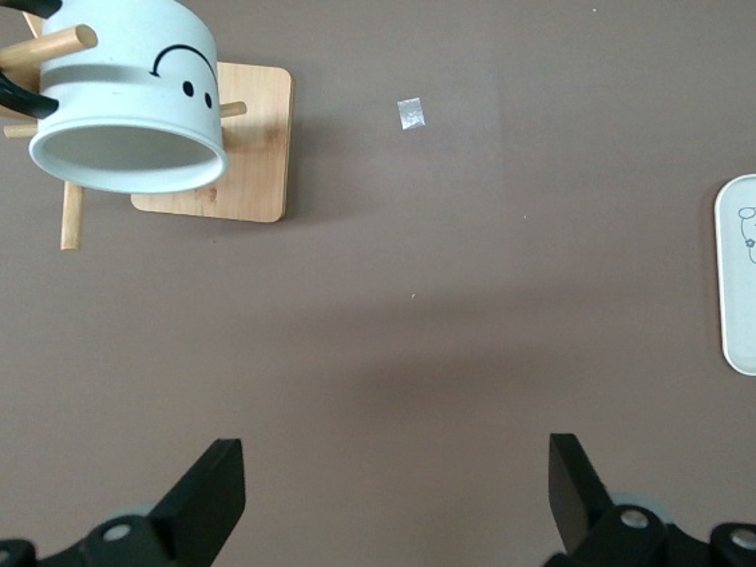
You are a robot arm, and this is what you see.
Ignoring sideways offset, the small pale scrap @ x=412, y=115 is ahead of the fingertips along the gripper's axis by 395 mm.
